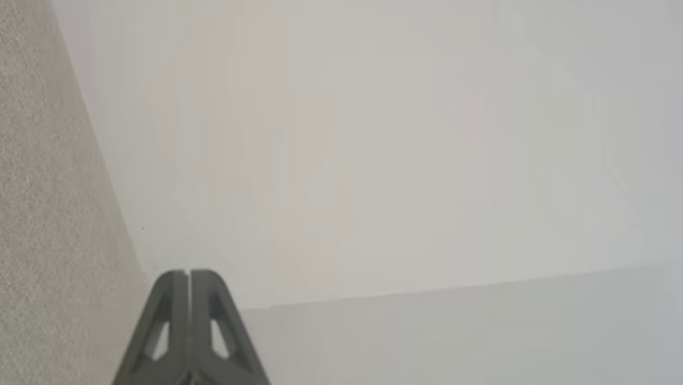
How far off is pixel (338,311) from whoever took this picture? (Unit: centimetres) Return JSON.
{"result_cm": 81.3}
How far is pixel (380,182) from pixel (608,70)? (Unit: centimetres) Return JSON.
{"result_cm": 24.6}
What depth does the camera see pixel (362,245) at? (Unit: centimetres) Return JSON.
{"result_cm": 74.3}
Of pixel (365,368) and pixel (380,182), which lies nearer to the camera? Return JSON.
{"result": "pixel (380,182)"}
Camera-to-pixel (604,152) range? (Unit: centimetres) Return JSON.
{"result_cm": 66.7}
Tell me how far into the scene pixel (536,186) sits, measured from the camera. (Unit: centimetres) Return JSON.
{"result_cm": 69.2}
Say how far pixel (536,186) is from pixel (338,311). (Unit: centimetres) Return JSON.
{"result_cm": 30.6}
